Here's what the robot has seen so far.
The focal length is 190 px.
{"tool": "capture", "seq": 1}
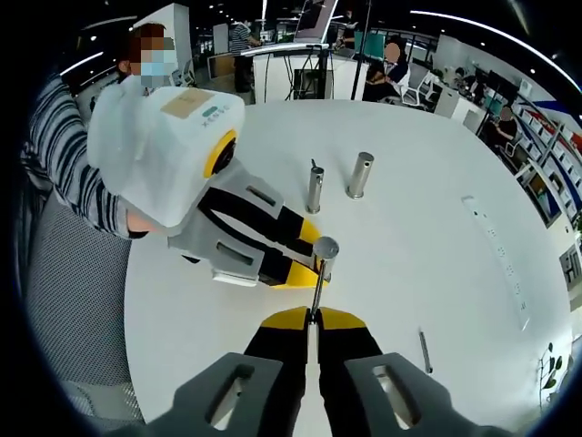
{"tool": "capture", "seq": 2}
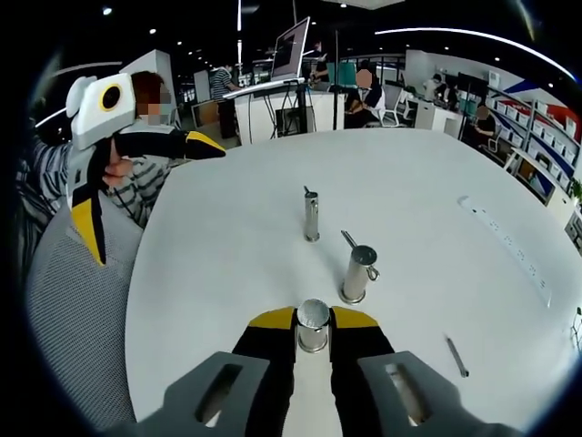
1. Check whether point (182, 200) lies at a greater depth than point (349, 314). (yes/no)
yes
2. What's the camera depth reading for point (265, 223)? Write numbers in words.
twenty-six centimetres
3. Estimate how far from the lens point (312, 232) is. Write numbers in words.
twenty-two centimetres
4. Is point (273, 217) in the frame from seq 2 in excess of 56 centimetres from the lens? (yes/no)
no
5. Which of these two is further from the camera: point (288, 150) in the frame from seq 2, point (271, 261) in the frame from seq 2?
point (288, 150) in the frame from seq 2
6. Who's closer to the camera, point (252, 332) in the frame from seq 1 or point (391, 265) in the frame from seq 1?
point (252, 332) in the frame from seq 1
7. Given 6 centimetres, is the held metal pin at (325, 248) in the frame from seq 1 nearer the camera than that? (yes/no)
no
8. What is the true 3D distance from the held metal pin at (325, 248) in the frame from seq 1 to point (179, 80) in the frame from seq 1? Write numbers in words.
three hundred thirty-nine centimetres
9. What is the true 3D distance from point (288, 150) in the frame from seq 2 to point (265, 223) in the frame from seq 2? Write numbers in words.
twenty-six centimetres
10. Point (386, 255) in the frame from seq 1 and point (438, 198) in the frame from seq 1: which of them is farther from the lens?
point (438, 198) in the frame from seq 1
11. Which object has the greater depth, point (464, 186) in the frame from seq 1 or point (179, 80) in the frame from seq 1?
point (179, 80) in the frame from seq 1
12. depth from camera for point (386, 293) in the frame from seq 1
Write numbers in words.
eighteen centimetres
